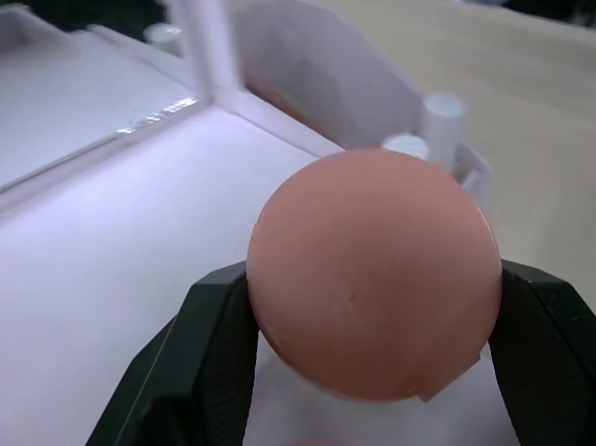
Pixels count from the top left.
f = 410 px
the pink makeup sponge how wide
5.4 centimeters.
